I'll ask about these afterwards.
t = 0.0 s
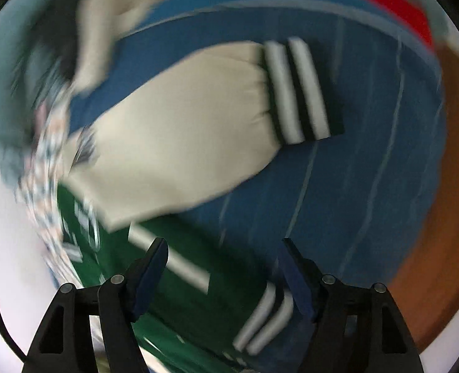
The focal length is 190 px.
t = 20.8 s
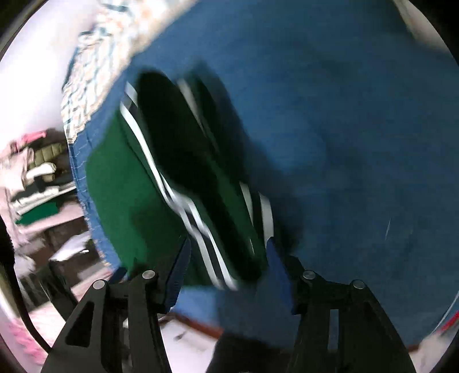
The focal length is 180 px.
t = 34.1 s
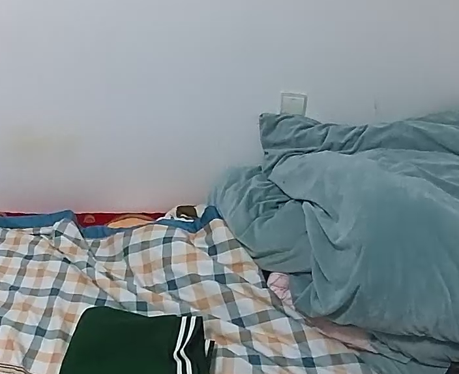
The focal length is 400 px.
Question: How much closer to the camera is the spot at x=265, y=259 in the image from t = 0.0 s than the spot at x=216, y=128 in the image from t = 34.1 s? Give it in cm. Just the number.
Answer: 117.8

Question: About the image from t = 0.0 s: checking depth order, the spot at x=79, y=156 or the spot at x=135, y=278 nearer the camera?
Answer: spot at x=135, y=278

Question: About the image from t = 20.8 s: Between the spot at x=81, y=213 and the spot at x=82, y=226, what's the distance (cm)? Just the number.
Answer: 28.8

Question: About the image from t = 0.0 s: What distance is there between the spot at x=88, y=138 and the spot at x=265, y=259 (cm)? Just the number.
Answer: 37.7

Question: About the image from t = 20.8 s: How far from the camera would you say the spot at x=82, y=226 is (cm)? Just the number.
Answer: 175.0

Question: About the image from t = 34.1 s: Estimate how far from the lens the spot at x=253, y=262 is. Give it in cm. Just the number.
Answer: 123.7

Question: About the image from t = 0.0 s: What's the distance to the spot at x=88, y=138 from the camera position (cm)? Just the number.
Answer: 29.3

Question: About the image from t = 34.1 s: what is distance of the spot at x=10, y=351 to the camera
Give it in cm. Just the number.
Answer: 88.9

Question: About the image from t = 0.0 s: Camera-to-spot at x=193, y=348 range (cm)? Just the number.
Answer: 28.6

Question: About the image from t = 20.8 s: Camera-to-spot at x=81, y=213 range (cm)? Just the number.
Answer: 160.2

